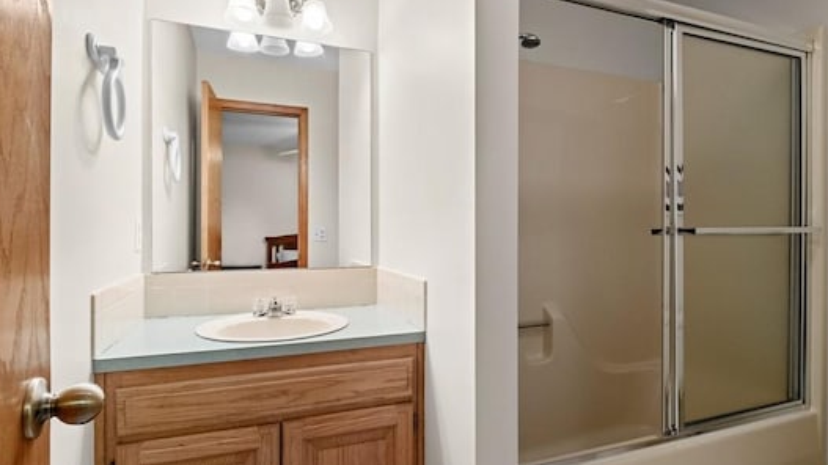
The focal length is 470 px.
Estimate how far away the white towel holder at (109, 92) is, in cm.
121.0
